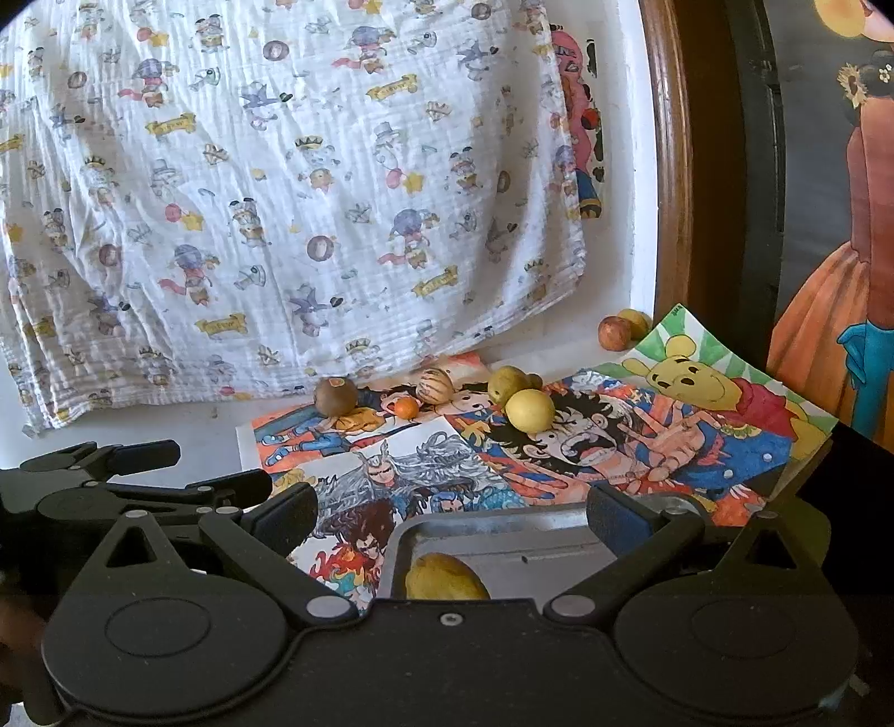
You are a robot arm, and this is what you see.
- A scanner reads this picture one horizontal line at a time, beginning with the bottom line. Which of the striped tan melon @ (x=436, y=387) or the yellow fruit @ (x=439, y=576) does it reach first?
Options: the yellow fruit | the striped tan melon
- the yellow fruit
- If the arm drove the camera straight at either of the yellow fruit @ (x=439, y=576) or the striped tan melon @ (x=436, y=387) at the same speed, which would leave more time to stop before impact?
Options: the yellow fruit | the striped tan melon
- the striped tan melon
